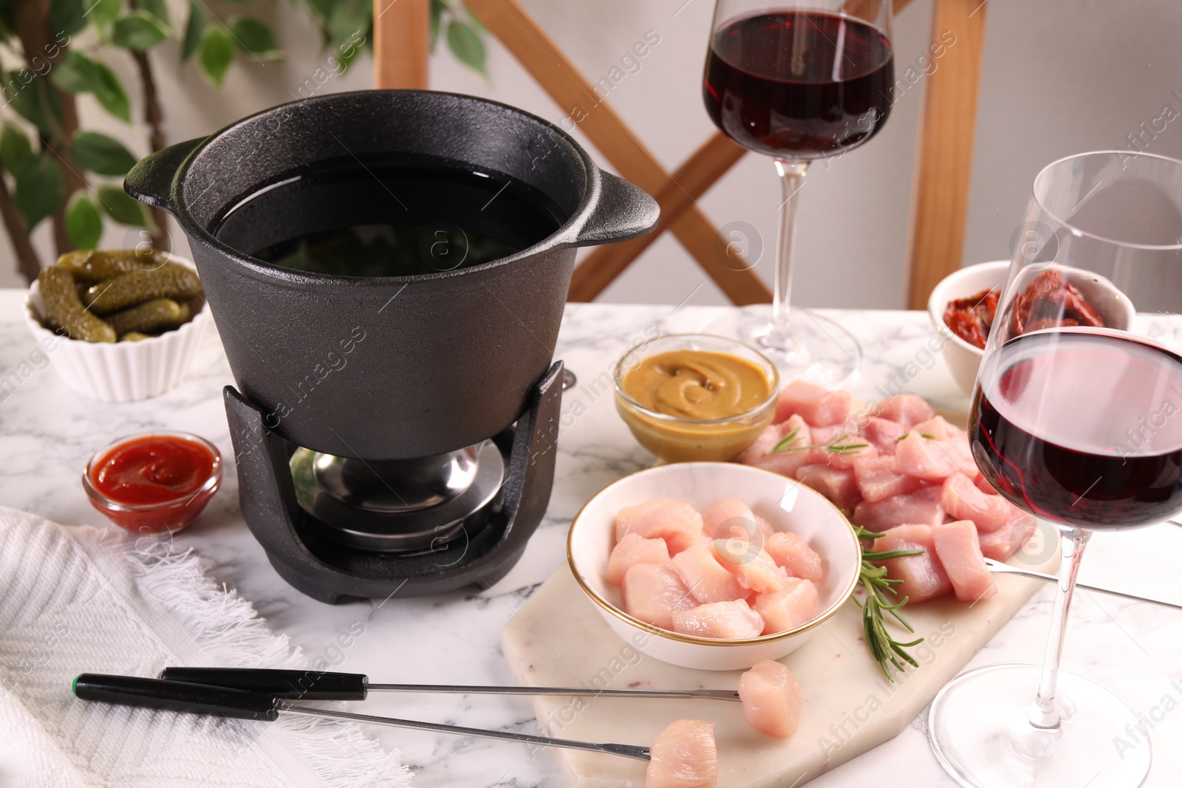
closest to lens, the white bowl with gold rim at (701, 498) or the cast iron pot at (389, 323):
the cast iron pot
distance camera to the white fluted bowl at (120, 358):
82.8 cm
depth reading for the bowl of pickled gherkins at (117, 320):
84.3 cm
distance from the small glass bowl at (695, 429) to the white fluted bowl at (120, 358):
28.5 cm
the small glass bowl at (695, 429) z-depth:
78.0 cm
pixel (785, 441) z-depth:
78.9 cm
